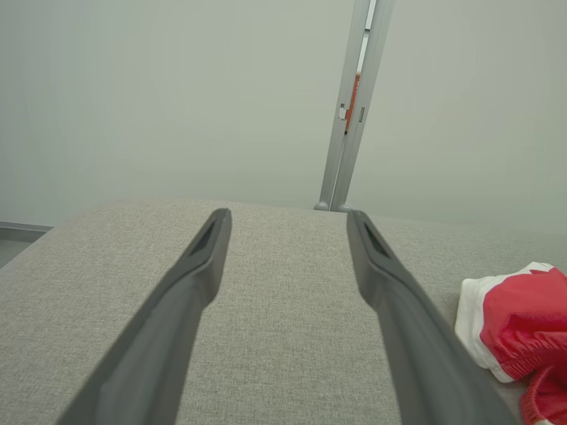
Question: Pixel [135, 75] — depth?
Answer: Somewhere near 647 mm.

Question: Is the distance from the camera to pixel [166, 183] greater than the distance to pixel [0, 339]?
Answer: Yes.

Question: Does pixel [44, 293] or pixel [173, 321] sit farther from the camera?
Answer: Looks like pixel [44, 293].

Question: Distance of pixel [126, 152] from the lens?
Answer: Close to 731 mm.

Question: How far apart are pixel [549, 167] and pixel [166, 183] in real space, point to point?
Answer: Best guess: 1024 mm.

